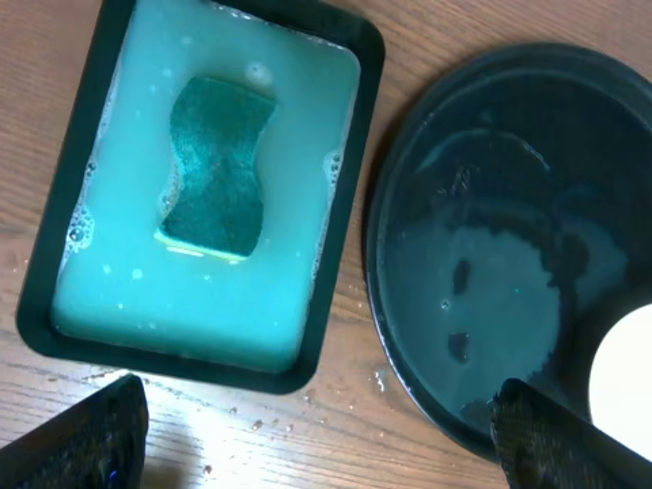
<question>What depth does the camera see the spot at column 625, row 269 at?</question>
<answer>approx. 0.406 meters</answer>
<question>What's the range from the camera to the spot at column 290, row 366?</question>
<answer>approx. 0.317 meters</answer>
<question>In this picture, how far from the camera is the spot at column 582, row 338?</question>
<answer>approx. 0.392 meters</answer>
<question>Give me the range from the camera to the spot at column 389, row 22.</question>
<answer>approx. 0.361 meters</answer>
